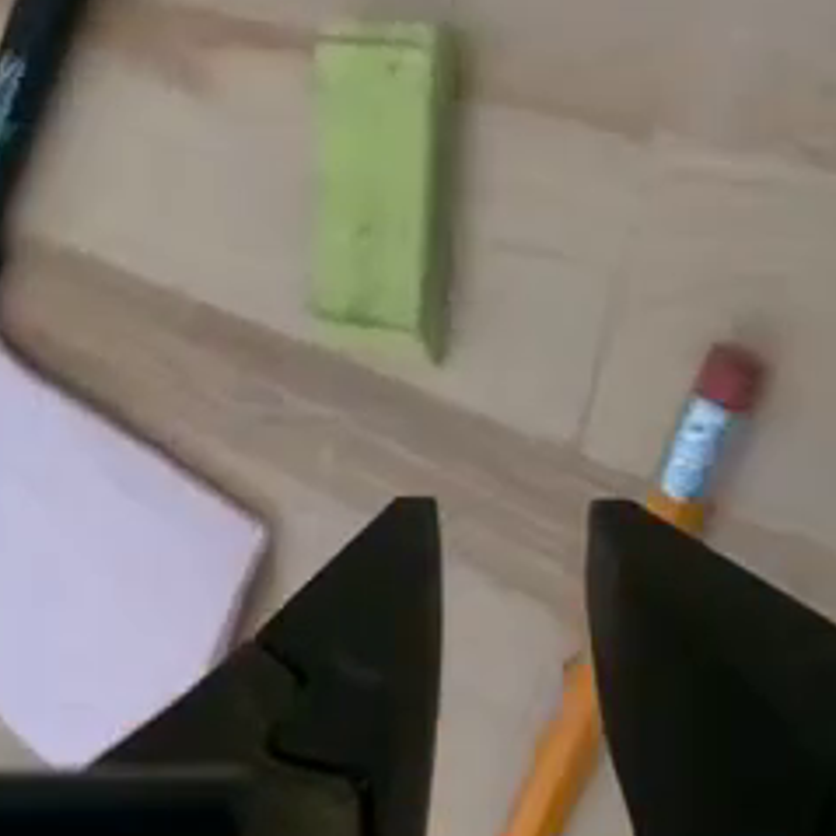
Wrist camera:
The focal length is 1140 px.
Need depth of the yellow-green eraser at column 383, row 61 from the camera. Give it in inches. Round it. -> 6 inches
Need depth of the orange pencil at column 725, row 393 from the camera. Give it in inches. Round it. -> 6 inches
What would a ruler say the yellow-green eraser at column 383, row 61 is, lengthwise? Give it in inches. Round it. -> 2 inches
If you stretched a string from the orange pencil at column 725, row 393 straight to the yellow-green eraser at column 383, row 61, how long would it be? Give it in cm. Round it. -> 7 centimeters
